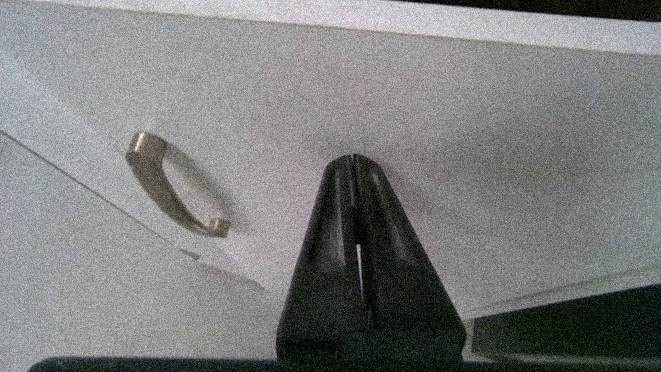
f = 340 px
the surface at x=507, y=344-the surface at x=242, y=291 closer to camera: The surface at x=507, y=344.
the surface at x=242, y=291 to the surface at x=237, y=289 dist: 1.5 cm.
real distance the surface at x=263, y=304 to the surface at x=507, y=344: 53.8 cm.
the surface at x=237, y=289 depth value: 85.4 cm.
